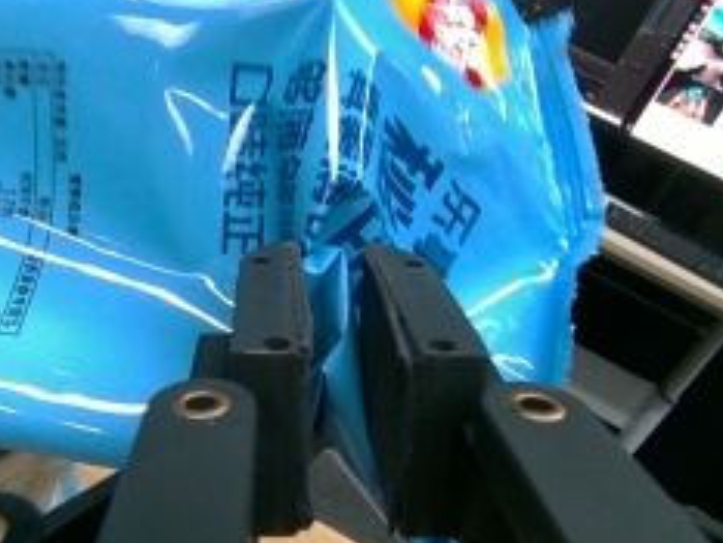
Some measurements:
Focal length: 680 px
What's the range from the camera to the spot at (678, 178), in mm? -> 1744
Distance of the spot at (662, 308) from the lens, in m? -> 1.745
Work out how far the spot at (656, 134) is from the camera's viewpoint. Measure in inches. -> 63.3
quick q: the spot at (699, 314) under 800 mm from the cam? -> no
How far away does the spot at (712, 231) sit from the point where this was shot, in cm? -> 175.1
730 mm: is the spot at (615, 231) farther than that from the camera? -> yes
